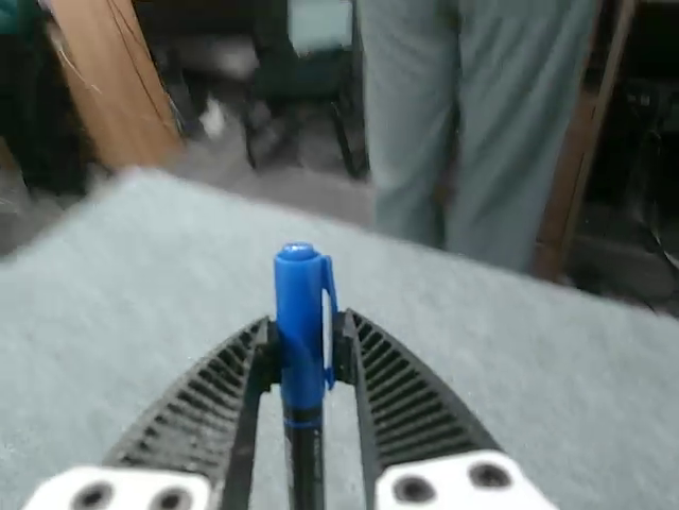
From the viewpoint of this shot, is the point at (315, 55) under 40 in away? no
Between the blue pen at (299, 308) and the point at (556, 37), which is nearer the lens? I'd say the blue pen at (299, 308).
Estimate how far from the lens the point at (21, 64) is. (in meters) 1.447 m or so.
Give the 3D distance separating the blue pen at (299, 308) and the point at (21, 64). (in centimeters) About 171.5 cm.
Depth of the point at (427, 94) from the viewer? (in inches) Approximately 28.6 in.
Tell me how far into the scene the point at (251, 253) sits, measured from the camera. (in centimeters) I'd estimate 53.1 cm.
